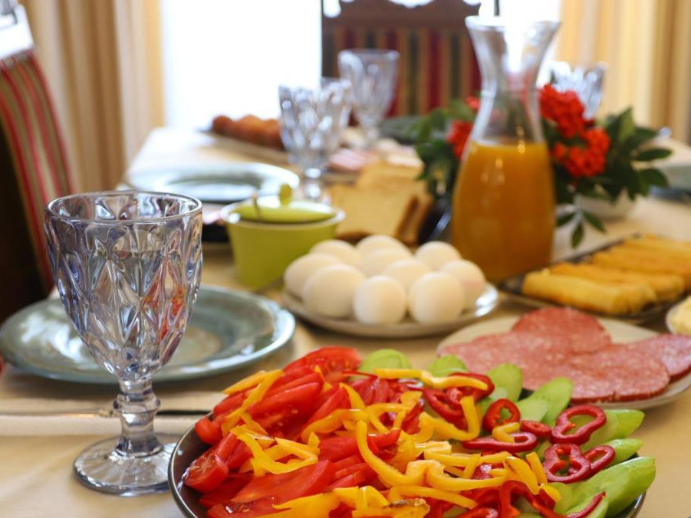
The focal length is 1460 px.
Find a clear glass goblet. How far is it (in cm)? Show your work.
Location: (126, 312)
Edge pixels: (126, 191), (129, 495)
Apparent size = sqrt((129 - 126)**2 + (495 - 191)**2) = 304 px
True size ~ 18.8 cm
Distance from the camera = focal length * true size / apparent size = 1460 * 18.8 / 304 = 90.3 cm
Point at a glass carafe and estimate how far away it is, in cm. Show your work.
Location: (507, 156)
Edge pixels: (503, 278), (511, 24)
Apparent size = sqrt((511 - 503)**2 + (278 - 24)**2) = 254 px
True size ~ 22.8 cm
Distance from the camera = focal length * true size / apparent size = 1460 * 22.8 / 254 = 131.1 cm
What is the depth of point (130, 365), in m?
0.91
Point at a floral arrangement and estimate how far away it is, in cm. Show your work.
Location: (568, 149)
Edge pixels: (415, 136), (663, 173)
Apparent size = sqrt((663 - 415)**2 + (173 - 136)**2) = 251 px
True size ~ 25.6 cm
Distance from the camera = focal length * true size / apparent size = 1460 * 25.6 / 251 = 148.9 cm
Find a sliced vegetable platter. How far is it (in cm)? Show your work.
Location: (409, 473)
Edge pixels: (169, 469), (653, 477)
Apparent size = sqrt((653 - 169)**2 + (477 - 469)**2) = 484 px
True size ~ 27.7 cm
Distance from the camera = focal length * true size / apparent size = 1460 * 27.7 / 484 = 83.6 cm
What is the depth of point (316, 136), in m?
1.60
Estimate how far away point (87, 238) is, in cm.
87.9
